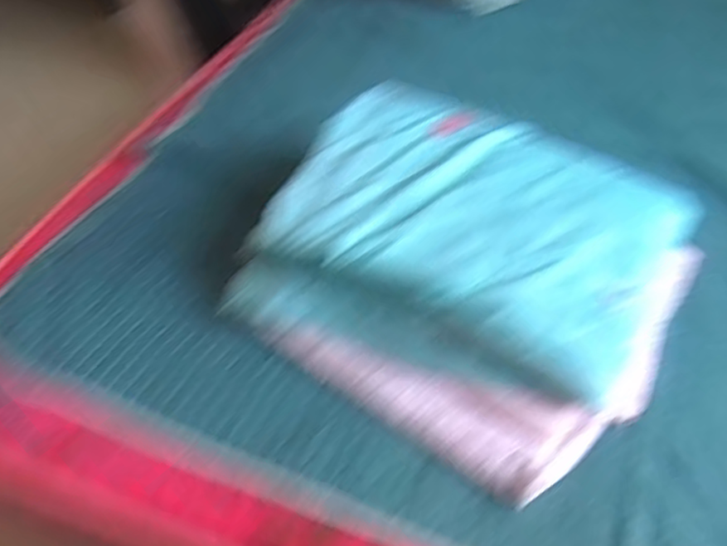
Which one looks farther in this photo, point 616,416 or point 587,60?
point 587,60

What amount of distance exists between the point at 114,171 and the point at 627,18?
1092 millimetres

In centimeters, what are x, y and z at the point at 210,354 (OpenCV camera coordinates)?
(-19.4, 10.4, 84.9)

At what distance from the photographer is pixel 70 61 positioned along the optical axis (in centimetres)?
234.0

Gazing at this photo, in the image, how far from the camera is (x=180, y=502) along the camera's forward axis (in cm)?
73.0

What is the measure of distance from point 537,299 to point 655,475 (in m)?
0.232

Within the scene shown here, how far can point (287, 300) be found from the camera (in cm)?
82.7

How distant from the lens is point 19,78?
233.0 cm

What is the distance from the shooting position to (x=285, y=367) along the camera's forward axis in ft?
2.705

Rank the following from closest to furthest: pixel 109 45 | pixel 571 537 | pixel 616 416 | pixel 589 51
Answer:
pixel 571 537 → pixel 616 416 → pixel 589 51 → pixel 109 45

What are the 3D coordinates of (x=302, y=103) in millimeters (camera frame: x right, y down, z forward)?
(-124, -346, 1352)

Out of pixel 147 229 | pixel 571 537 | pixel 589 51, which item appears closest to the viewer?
pixel 571 537

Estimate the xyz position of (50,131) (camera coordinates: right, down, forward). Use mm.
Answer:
(-1030, -466, 2241)

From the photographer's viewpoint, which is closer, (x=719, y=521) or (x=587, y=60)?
(x=719, y=521)

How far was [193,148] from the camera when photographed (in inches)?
47.43

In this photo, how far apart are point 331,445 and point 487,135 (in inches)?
16.73

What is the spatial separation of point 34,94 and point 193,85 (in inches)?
48.96

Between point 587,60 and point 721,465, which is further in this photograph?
point 587,60

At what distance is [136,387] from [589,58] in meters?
1.154

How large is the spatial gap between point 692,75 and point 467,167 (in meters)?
0.894

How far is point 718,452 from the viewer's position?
2.362ft

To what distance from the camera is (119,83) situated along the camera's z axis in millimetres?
2254

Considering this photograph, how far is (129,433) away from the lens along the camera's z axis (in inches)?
30.84
